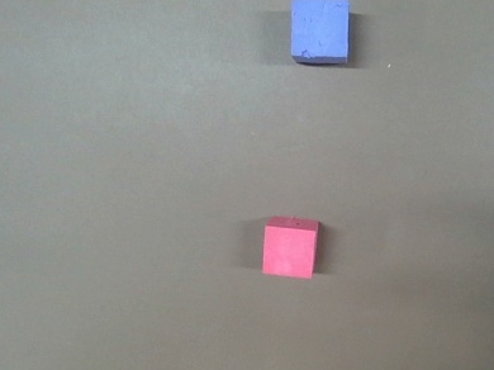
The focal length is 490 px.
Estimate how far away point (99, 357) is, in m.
0.687
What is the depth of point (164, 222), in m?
0.638
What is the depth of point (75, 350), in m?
0.686
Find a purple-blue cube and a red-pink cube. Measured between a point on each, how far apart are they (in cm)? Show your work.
Purple-blue cube: pixel (322, 31), depth ≈ 52.3 cm
Red-pink cube: pixel (290, 247), depth ≈ 58.0 cm
Gap in the image plane ≈ 23.5 cm
Depth gap = 58.0 − 52.3 = 5.7 cm
Straight-line distance = √(gap in the image plane² + depth gap²) = √(23.5² + 5.7²) = 24.2 cm
